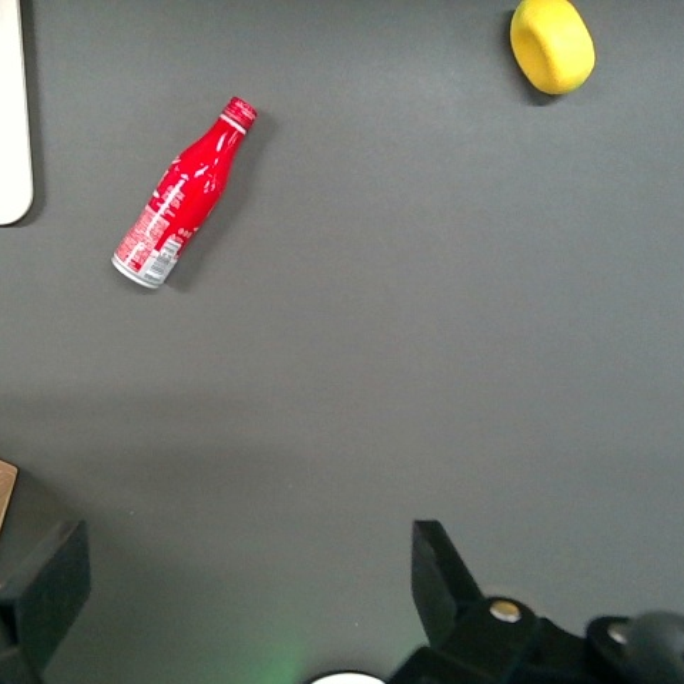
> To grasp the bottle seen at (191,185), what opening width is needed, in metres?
About 0.050 m.
